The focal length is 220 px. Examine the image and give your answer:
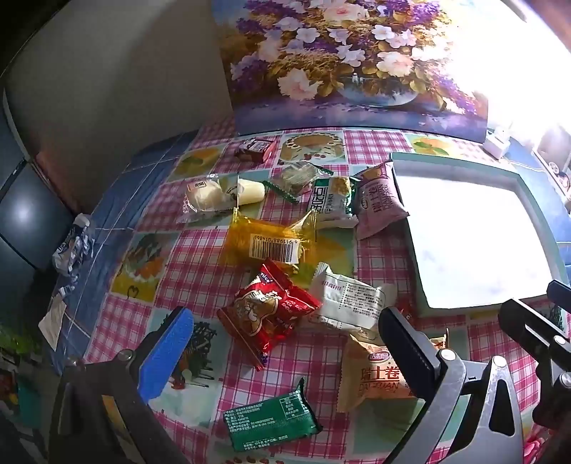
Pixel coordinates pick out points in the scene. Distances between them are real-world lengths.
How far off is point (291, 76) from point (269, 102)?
0.241 ft

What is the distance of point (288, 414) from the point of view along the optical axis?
13.3cm

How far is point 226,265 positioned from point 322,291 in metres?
0.12

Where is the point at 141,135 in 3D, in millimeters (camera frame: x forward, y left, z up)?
(573, 498, 383)

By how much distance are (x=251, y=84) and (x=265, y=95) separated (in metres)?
0.04

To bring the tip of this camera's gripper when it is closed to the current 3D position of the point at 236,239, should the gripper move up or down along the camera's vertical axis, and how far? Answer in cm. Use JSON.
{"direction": "up", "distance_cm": 4.1}

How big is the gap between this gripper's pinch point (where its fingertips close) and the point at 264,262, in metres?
0.09

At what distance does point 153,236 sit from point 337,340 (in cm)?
31.1

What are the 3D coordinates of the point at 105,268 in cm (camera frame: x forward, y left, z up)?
(30.2, 33.0, -4.3)

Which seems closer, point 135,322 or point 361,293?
point 361,293

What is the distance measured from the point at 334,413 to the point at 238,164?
1.286 feet

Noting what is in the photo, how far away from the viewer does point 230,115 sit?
50.9 cm

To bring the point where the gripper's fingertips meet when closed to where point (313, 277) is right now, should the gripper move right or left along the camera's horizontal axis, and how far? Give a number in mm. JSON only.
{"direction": "right", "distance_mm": 28}

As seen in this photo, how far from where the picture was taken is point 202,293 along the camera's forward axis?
23.9 cm

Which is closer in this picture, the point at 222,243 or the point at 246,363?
the point at 246,363

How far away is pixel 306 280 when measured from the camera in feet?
0.74

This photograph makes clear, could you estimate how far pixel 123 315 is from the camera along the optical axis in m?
0.24

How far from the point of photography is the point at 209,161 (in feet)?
1.33

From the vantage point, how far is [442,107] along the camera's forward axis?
11.68 inches

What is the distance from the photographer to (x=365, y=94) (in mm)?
332

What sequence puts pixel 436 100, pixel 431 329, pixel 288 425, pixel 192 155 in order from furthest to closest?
pixel 192 155 > pixel 436 100 > pixel 431 329 > pixel 288 425

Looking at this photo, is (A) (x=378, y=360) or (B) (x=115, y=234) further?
(B) (x=115, y=234)

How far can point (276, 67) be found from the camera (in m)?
0.33

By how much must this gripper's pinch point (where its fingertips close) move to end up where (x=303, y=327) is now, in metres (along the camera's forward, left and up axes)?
(0.067, -0.018, -0.043)

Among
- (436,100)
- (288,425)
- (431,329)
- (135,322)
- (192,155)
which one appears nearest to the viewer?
(288,425)

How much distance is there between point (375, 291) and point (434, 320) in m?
0.07

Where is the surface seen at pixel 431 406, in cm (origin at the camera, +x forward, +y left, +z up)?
(3.9, -4.3, -4.7)
